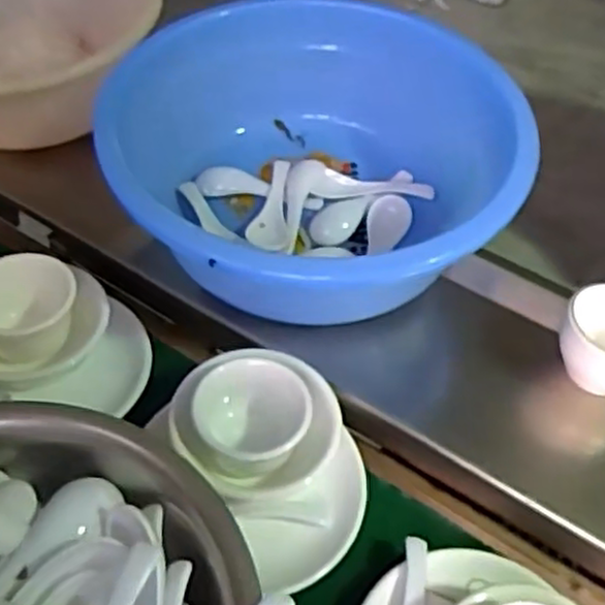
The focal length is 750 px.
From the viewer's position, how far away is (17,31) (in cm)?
75.4

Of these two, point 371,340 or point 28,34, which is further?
point 28,34

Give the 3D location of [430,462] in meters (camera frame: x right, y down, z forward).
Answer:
(0.091, 0.113, 0.538)

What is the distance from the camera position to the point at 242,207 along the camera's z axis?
2.142 ft

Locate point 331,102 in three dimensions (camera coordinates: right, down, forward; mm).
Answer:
(28, -191, 703)

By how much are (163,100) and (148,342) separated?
22.0 cm

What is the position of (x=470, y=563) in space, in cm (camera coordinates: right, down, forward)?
(10.8, 16.7, 48.7)

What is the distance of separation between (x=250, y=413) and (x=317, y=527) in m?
0.092

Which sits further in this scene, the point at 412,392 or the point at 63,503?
the point at 412,392

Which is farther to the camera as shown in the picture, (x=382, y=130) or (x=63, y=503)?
(x=382, y=130)

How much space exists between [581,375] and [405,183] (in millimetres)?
229

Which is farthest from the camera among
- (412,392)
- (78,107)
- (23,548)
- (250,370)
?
(78,107)

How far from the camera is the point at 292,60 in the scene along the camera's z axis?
68.5 cm

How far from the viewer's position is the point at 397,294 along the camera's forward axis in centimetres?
58.1

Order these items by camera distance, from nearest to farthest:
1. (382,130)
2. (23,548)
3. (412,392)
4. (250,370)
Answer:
(23,548) < (250,370) < (412,392) < (382,130)

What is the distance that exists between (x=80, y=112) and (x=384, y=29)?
275 millimetres

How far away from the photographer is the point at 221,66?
665mm

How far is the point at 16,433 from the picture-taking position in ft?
1.312

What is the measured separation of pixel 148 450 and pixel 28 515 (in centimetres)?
6.8

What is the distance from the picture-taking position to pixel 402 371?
56.9 centimetres

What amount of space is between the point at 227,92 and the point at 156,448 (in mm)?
393

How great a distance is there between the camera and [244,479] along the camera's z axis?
498 mm

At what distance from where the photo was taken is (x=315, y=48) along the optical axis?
676mm
